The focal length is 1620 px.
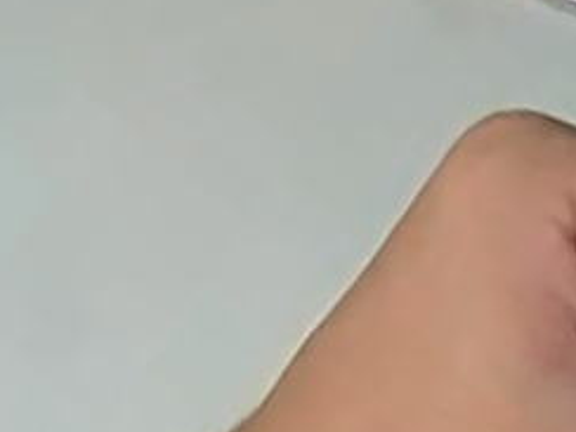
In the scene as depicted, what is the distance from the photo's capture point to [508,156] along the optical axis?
0.25 meters

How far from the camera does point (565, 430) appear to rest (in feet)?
0.75

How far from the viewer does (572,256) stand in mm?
247

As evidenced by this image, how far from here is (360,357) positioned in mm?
252

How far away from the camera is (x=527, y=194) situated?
0.25 m

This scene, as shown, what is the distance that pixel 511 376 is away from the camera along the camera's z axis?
236 mm

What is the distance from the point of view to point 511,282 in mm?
243

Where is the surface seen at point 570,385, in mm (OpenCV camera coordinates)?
(41, 25, 235)

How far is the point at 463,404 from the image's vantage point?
0.24 metres

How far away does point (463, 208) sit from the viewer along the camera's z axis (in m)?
0.25
